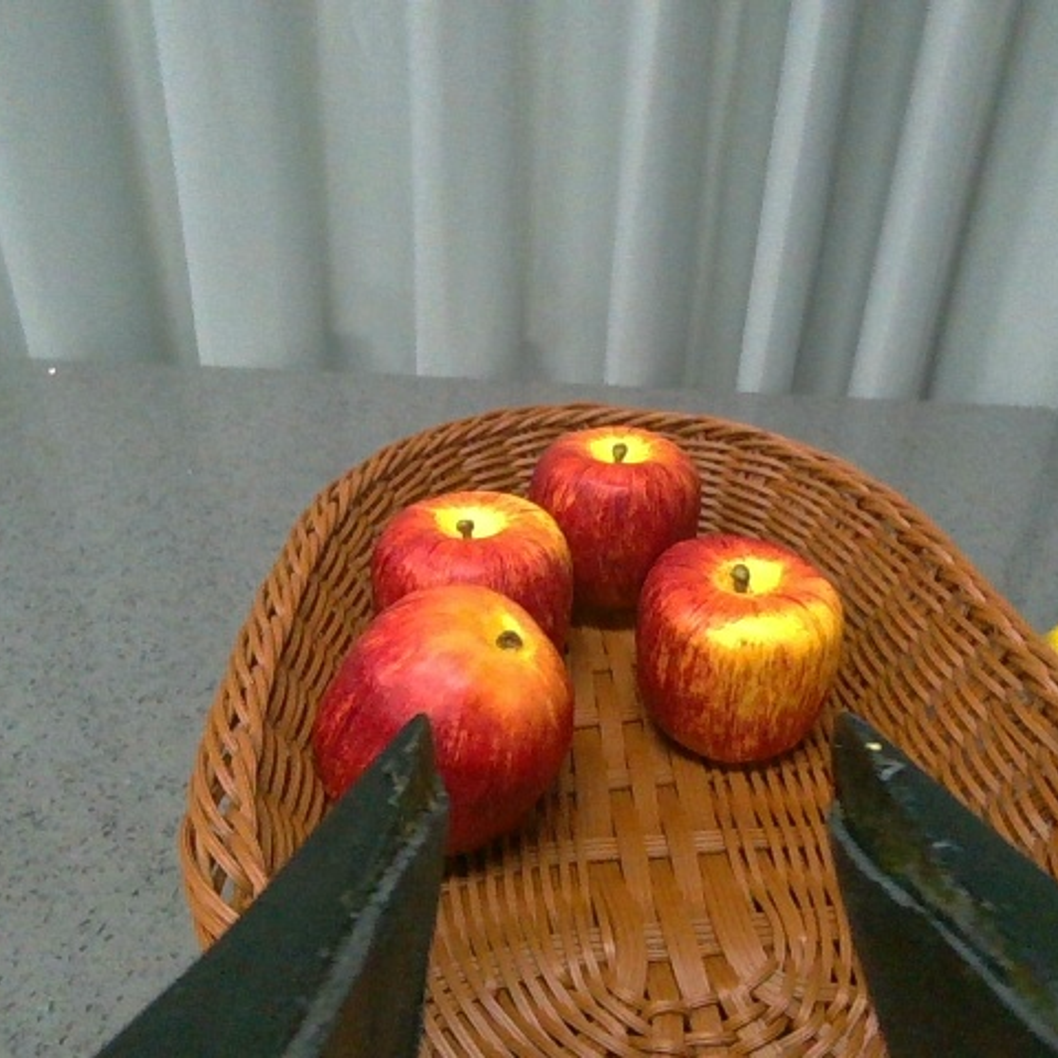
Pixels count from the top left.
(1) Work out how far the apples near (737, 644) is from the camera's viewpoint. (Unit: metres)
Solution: 0.27 m
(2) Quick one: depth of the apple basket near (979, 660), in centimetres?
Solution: 28 cm
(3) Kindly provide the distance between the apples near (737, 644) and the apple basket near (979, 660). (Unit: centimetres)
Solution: 8 cm
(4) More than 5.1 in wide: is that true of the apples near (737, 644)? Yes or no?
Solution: No
